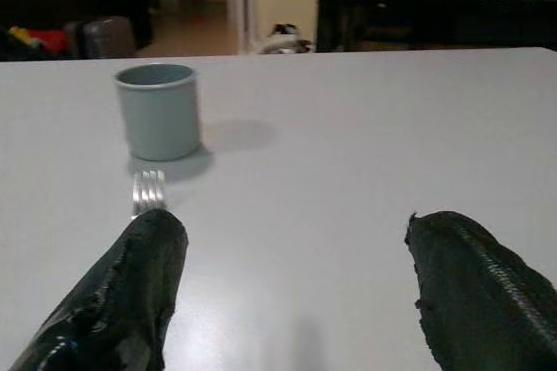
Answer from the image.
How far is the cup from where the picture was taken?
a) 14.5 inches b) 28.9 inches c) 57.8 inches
a
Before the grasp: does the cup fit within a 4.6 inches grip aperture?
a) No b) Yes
b
